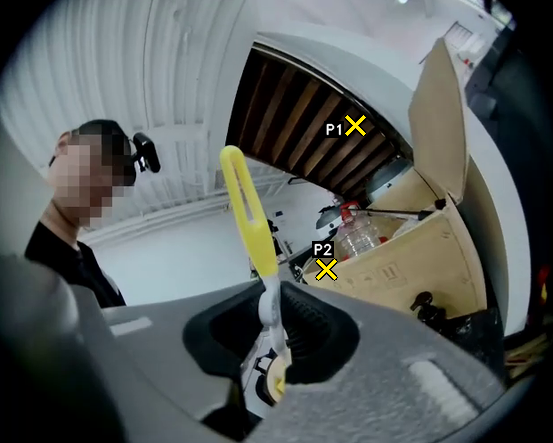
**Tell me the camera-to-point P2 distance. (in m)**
0.40m.

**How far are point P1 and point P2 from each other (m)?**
1.76m.

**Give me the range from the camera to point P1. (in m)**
1.26m.

